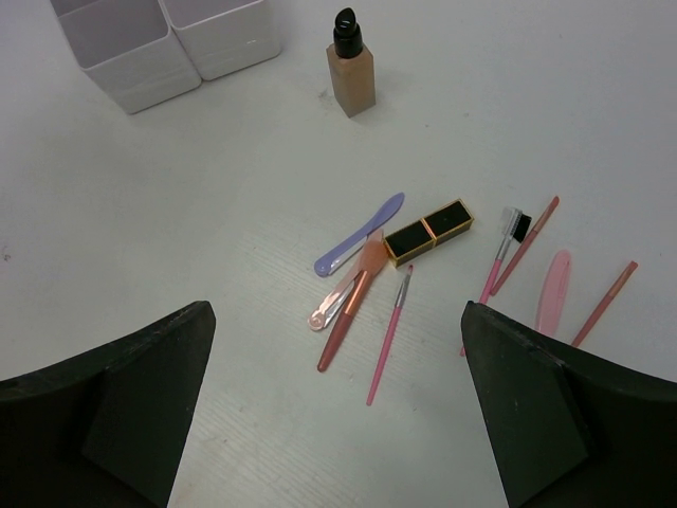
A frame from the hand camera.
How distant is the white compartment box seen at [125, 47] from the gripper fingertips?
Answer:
411 mm.
